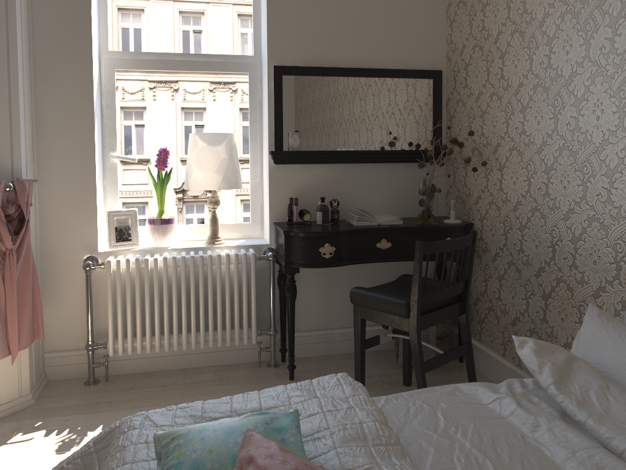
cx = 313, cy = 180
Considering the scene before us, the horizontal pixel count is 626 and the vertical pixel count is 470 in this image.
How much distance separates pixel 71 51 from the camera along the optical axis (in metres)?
2.89

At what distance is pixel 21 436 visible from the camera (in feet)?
7.75

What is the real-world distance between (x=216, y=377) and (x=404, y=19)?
2361 mm

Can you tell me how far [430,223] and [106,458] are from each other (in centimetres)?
208

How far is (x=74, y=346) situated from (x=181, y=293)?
2.06ft

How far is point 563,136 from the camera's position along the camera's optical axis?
7.63 ft

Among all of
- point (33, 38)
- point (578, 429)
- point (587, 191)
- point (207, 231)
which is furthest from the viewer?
point (207, 231)

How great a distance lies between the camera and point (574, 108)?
2.26 metres

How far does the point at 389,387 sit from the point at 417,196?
1061mm

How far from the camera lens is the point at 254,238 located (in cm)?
337

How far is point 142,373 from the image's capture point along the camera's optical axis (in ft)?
9.96

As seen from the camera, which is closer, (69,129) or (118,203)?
(69,129)

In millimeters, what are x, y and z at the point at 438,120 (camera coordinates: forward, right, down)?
(3365, 784, -372)

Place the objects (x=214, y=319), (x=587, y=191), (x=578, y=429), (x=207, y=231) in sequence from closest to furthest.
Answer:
(x=578, y=429), (x=587, y=191), (x=214, y=319), (x=207, y=231)

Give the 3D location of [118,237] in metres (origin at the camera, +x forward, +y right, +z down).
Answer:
(3.03, -1.10, 0.32)

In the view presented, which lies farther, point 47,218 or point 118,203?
point 118,203

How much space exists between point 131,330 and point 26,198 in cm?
87

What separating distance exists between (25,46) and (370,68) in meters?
1.86

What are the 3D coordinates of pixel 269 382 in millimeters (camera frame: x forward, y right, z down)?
(2902, -235, 1083)

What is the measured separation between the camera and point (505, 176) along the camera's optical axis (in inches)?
109

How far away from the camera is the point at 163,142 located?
10.7ft

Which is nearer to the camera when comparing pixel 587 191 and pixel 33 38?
pixel 587 191

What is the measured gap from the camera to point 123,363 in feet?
9.89
